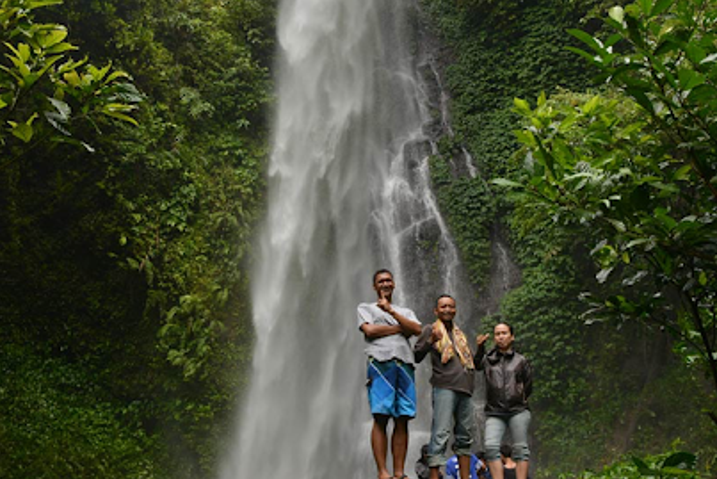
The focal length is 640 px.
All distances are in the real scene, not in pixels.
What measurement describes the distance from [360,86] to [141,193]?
6.51 metres

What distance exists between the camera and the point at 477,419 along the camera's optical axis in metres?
10.8

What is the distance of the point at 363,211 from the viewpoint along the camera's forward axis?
41.4 feet

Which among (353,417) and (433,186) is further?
(433,186)

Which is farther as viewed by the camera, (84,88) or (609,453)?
(609,453)

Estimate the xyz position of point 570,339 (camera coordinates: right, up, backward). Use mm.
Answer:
(3525, -1663, -11103)

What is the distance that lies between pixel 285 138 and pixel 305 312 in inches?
144

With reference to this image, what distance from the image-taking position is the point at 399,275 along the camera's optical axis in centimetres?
1206

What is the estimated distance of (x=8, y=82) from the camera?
85.1 inches

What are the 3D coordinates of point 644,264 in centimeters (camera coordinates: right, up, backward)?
(104, -9, -243)

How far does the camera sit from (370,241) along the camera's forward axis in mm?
12334

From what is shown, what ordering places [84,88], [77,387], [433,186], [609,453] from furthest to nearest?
1. [433,186]
2. [609,453]
3. [77,387]
4. [84,88]

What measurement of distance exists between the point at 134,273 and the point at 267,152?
3825 millimetres

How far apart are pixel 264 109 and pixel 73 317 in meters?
5.58

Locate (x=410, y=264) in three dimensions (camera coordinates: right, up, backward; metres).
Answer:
(0.95, -0.46, -12.19)

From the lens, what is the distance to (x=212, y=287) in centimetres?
976

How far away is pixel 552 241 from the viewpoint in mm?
11298

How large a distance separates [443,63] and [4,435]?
39.9 feet

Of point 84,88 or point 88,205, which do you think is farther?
point 88,205

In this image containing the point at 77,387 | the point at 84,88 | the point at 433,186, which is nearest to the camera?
the point at 84,88

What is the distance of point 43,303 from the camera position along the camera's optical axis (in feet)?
29.3

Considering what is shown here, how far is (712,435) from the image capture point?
941 centimetres

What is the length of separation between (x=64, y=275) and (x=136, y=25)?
4.25 metres
